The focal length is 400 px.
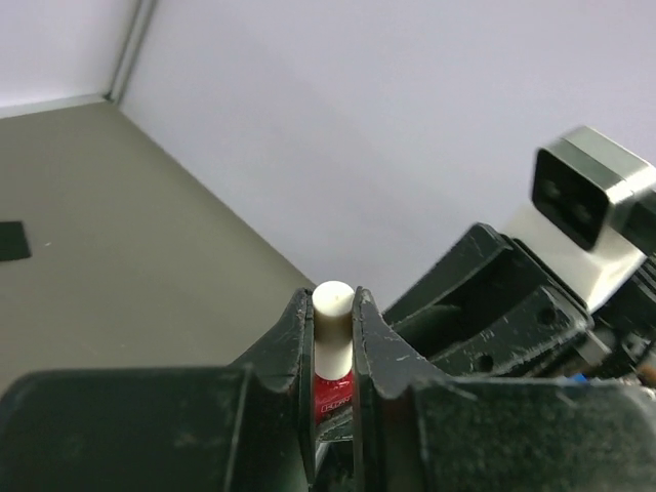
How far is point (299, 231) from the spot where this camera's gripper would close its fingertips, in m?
0.677

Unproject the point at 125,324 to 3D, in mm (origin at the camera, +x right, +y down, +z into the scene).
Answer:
(-280, 105, 536)

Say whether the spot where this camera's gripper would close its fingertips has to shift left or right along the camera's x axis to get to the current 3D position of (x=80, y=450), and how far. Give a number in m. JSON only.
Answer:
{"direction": "left", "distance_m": 0.020}

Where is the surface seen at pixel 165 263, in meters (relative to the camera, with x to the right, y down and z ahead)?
(-0.267, 0.028, 0.636)

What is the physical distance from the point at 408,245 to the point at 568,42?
0.394 meters

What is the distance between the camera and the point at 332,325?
0.120m

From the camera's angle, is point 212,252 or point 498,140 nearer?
point 498,140

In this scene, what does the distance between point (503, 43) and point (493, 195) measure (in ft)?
0.748

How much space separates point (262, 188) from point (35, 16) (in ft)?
1.425

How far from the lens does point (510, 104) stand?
60.0cm

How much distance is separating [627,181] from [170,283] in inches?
23.58

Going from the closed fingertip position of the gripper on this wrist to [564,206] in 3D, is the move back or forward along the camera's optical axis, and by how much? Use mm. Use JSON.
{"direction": "forward", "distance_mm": 27}

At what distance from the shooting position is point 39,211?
562mm

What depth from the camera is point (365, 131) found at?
2.267 feet

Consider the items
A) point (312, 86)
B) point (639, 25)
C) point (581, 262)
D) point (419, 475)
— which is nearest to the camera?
point (419, 475)

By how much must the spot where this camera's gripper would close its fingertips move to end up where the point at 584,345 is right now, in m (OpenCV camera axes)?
(0.105, 0.023, 0.017)

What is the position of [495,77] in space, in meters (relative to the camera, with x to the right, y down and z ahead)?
(0.242, -0.253, 0.593)

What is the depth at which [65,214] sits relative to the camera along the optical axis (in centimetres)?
58.3

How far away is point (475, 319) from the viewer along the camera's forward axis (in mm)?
199

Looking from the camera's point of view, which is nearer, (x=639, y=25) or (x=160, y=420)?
(x=160, y=420)

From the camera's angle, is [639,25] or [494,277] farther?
[639,25]

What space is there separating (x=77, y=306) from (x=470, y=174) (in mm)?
611

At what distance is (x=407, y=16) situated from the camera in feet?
1.964

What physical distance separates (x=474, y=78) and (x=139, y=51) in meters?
0.628

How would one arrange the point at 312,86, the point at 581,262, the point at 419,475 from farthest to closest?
the point at 312,86 > the point at 581,262 > the point at 419,475

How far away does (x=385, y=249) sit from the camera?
2.538 feet

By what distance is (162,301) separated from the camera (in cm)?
59.0
